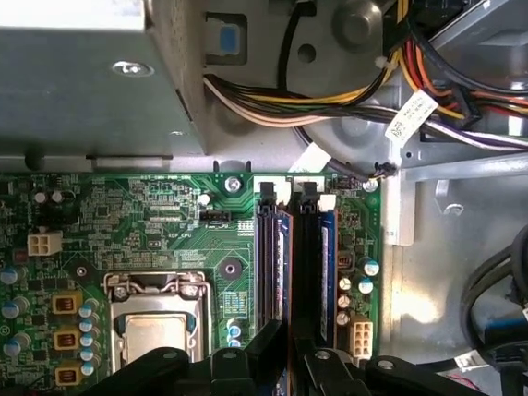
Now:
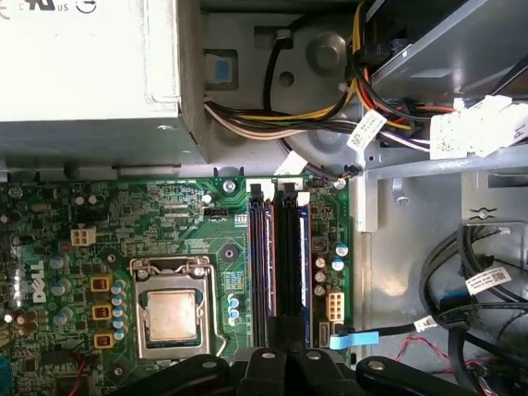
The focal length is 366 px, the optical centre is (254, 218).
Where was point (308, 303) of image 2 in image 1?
[331, 335]
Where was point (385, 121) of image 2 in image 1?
[435, 106]
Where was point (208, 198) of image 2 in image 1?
[205, 198]
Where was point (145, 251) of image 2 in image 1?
[124, 263]
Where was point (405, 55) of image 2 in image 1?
[487, 7]
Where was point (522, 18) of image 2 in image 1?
out of view
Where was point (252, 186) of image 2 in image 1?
[262, 184]
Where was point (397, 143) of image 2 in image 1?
[444, 136]
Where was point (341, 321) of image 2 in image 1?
[367, 357]
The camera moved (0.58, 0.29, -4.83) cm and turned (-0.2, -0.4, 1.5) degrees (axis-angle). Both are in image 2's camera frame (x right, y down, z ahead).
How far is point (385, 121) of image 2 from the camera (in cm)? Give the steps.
Match in image 1: (435, 106)
Lens distortion: small
Without the rotation = (435, 106) rotated by (0.2, 0.4, -1.5) degrees = (435, 99)
Shift in x = 435 - 385 = 50 px
Pixels from centre = 435 - 254 = 181 px
Depth = (focal length × move right - pixels from centre × move ahead) / shift = (366 × 0.58 - 181 × (-4.83)) / 50 = (212.28 - (-874.23)) / 50 = 1086.51 / 50 = 21.7 cm
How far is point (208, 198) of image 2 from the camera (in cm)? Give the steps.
Match in image 1: (205, 198)
Lens distortion: small
Without the rotation = (205, 198) rotated by (0.2, 0.4, -1.5) degrees = (207, 198)
Shift in x = 207 - 208 = -1 px, too small to triangulate
Depth by eye ≈ 22.6 cm
